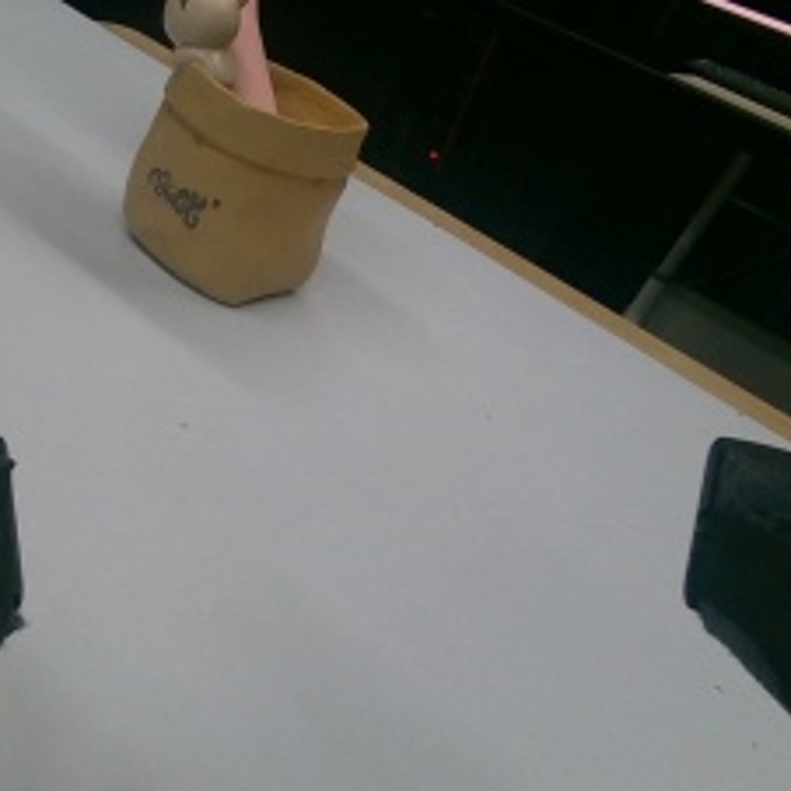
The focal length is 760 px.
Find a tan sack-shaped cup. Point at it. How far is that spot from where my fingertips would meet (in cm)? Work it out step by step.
Where the fingertips would meet: pixel (349, 464), depth ≈ 11.2 cm
Tan sack-shaped cup: pixel (243, 169), depth ≈ 27.3 cm
Ahead = object depth - fingertip depth = 27.3 - 11.2 = 16.1 cm
Right of the fingertips ≈ -2.5 cm
Down from the fingertips ≈ -9.6 cm
Distance = sqrt(ahead^2 + right^2 + down^2) = sqrt(16.1^2 + (-2.5)^2 + (-9.6)^2) = 18.9 cm
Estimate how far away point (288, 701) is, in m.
0.172
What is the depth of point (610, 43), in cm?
139.0
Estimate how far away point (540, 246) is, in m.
1.691
